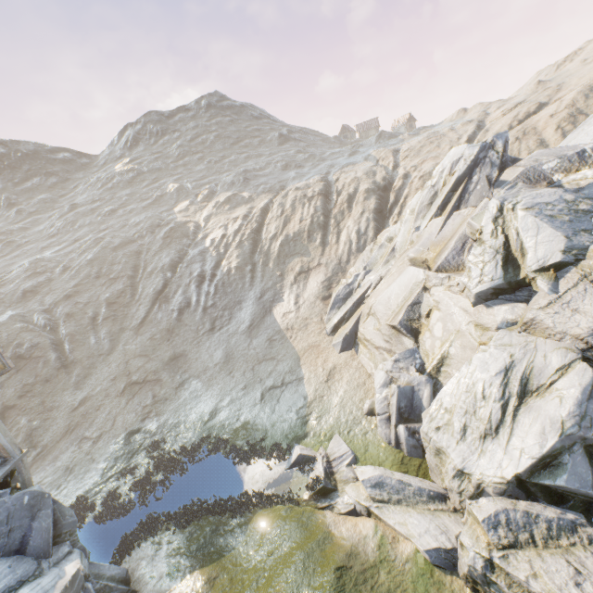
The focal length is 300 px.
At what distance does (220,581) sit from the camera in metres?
10.9

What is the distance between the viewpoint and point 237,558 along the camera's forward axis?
11.6 metres

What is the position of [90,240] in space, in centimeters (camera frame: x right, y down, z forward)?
(-3411, -928, 4906)

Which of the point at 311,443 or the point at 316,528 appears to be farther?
the point at 311,443

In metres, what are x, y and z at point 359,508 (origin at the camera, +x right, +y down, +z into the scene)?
(2.58, 8.73, 12.23)

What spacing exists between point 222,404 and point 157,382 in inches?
289

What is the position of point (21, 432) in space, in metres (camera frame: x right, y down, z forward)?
(-21.47, 10.61, 23.17)

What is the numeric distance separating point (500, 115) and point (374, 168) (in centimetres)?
1589

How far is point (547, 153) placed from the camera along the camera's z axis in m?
15.5

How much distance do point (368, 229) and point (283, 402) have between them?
64.1 feet

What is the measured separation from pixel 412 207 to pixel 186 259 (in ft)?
90.6

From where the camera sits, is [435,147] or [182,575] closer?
[182,575]

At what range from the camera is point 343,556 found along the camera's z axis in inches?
408

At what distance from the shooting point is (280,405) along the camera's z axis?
19672 mm

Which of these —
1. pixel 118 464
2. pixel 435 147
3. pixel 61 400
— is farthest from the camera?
pixel 435 147

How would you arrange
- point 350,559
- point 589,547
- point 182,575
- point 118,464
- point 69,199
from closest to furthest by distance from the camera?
1. point 589,547
2. point 350,559
3. point 182,575
4. point 118,464
5. point 69,199

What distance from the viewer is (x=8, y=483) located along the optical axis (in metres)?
11.3

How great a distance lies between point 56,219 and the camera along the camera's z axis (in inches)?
2456

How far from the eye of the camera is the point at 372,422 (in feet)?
52.4

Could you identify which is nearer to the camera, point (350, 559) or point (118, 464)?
point (350, 559)

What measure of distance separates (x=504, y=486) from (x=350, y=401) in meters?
9.21

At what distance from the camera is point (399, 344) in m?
17.7

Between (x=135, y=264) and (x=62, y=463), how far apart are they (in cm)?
2660
